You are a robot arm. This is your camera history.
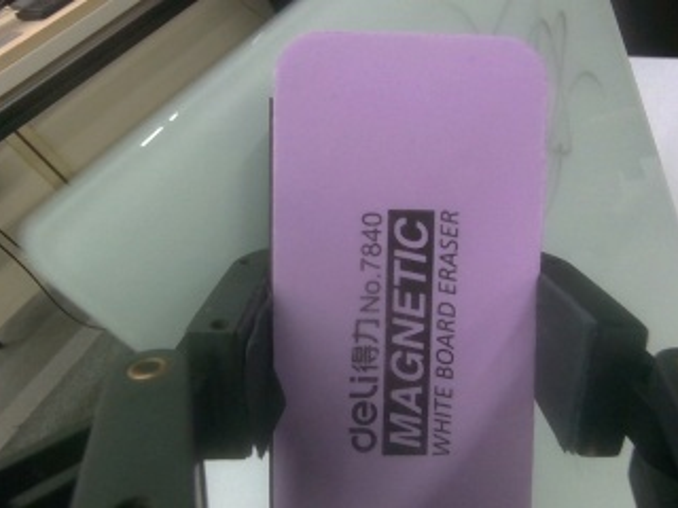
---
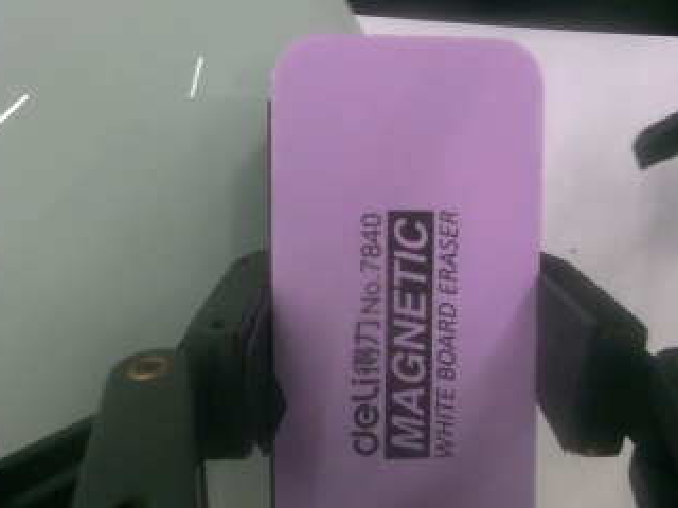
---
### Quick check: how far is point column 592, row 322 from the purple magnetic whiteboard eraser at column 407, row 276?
0.031 metres or so.

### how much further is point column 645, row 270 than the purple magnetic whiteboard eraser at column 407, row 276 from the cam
by 0.186 metres

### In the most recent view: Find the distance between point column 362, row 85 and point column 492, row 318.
approx 0.049 metres

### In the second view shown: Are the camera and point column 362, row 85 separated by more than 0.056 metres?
yes

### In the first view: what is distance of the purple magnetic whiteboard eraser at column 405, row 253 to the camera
0.086 metres, roughly.

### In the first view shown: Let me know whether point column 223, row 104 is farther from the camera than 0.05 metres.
yes

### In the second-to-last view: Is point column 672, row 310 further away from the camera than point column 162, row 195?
yes

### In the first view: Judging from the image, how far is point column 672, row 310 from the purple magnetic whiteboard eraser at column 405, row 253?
Estimated: 0.235 metres.

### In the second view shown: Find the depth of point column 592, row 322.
0.070 metres from the camera.

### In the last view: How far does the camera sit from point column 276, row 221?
I'd estimate 0.085 metres.

